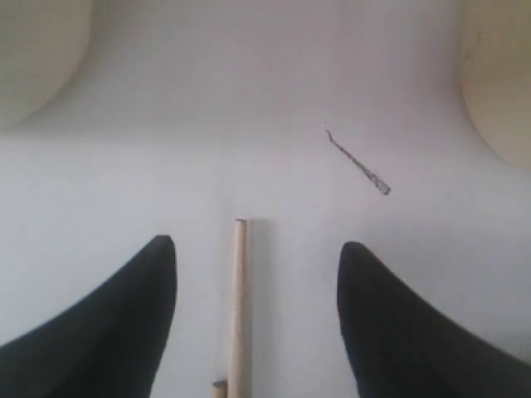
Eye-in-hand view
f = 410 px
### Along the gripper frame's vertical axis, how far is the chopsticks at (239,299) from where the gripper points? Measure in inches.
You'd move 1.3 inches down.

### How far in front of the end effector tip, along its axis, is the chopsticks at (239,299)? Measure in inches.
Still 1.6 inches.

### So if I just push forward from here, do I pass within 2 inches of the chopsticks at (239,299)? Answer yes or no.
Yes.

